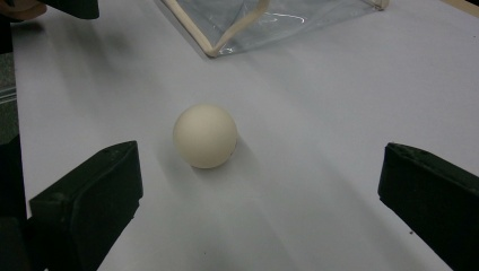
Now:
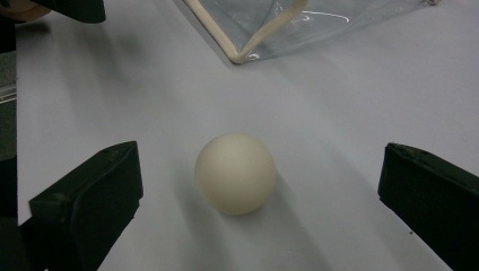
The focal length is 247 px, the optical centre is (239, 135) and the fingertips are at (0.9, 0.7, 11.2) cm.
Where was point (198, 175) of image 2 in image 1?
[175, 139]
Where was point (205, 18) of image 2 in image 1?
[184, 19]
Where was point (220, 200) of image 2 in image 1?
[193, 155]
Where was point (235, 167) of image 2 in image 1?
[203, 128]
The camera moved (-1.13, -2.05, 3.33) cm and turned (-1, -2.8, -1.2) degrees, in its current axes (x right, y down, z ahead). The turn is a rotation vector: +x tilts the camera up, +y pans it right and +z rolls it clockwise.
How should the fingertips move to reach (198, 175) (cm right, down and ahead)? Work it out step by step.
Same point in image 1: (175, 139)
Lens distortion: small
Without the rotation = (175, 139) rotated by (1, 2.8, 1.2) degrees = (188, 133)
Disparity in y = 133 - 175 = -42 px
Pixels from centre = 133 - 135 = -2 px
Depth = (focal length * move down - pixels from centre * move ahead) / disparity = (247 * (-2.05) - (-2) * 3.33) / (-42) = (-506.35 - (-6.66)) / (-42) = -499.69 / (-42) = 11.9 cm
Right of the camera = (x - centre x) * depth / focal length = (198 - 239) * 11.9 / 247 = -2.0 cm
Down from the camera = (y - centre y) * depth / focal length = (175 - 135) * 11.9 / 247 = 1.9 cm
Offset = (right, down, depth) - fingertips = (-2.0, 1.9, 11.9) - (0.9, 0.7, 11.2) = (-2.9, 1.2, 0.7) cm
Would closing now pinch that exact spot? maybe
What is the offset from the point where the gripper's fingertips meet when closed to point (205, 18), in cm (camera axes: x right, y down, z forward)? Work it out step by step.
Same point in image 1: (184, 19)
Lens distortion: small
Without the rotation = (184, 19) rotated by (1, 2.8, 1.2) degrees = (199, 14)
Disparity in x = 199 - 205 = -6 px, too small to triangulate
Depth ≈ 22.5 cm
Right of the camera = (x - centre x) * depth / focal length = (205 - 239) * 22.5 / 247 = -3.1 cm
Down from the camera = (y - centre y) * depth / focal length = (18 - 135) * 22.5 / 247 = -10.7 cm
Offset = (right, down, depth) - fingertips = (-3.1, -10.7, 22.5) - (0.9, 0.7, 11.2) = (-4.0, -11.4, 11.3) cm
Would closing now pinch that exact spot? no
